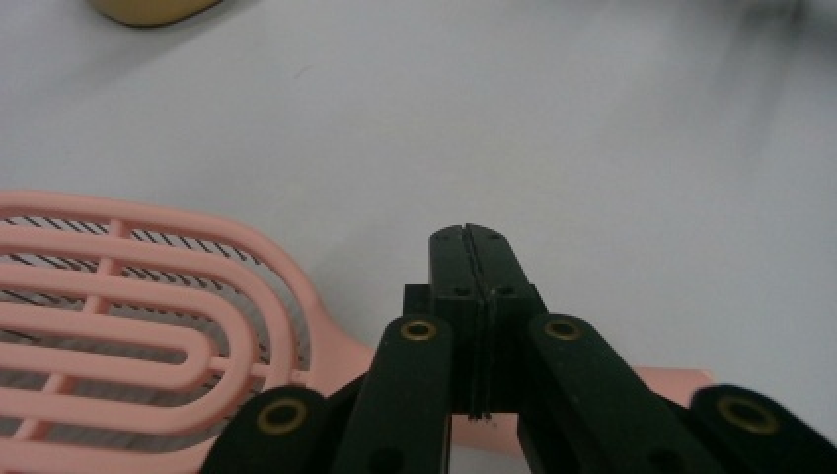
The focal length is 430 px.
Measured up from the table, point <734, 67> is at 0.0 centimetres.
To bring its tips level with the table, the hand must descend 4.1 centimetres.
